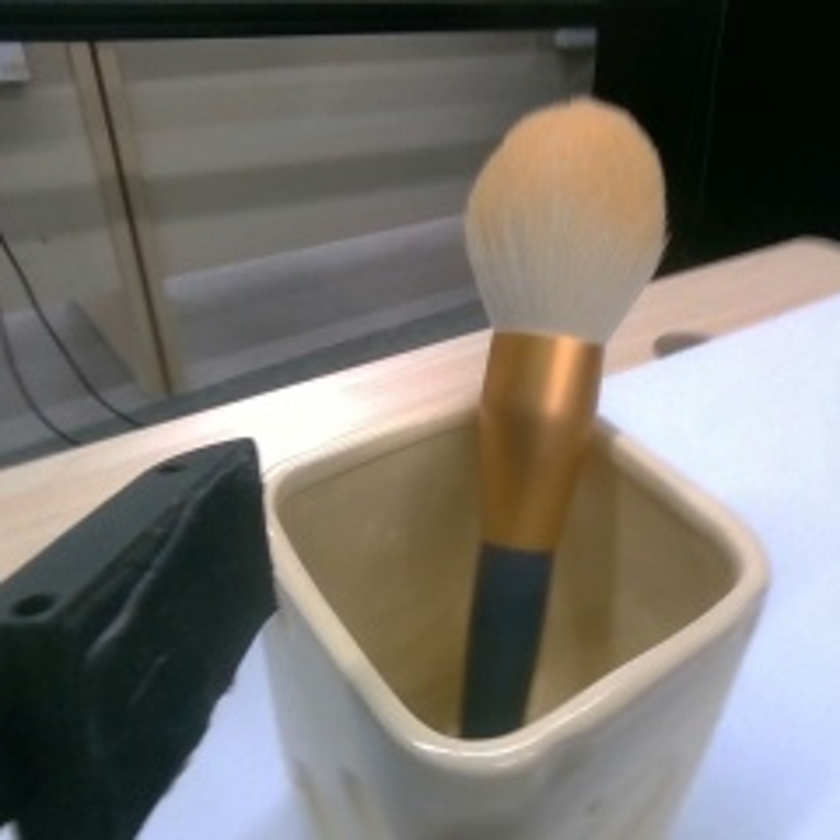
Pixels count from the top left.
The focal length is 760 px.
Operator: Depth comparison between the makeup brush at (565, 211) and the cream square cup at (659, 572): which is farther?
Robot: the cream square cup
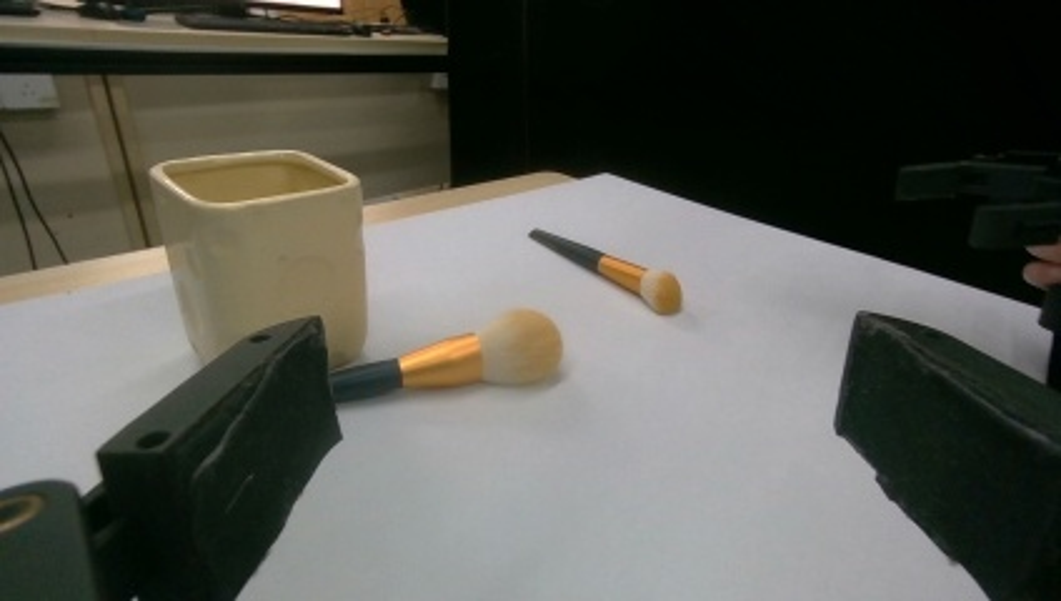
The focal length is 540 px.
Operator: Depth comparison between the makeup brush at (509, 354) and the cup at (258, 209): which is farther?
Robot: the makeup brush
